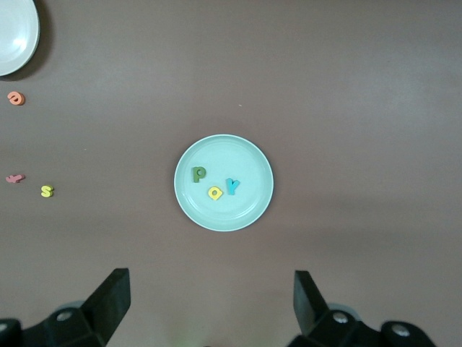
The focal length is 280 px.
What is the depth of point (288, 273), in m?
0.618
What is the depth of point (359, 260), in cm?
61.0
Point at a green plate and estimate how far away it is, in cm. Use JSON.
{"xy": [238, 214], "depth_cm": 59.0}
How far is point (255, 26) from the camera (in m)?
0.529
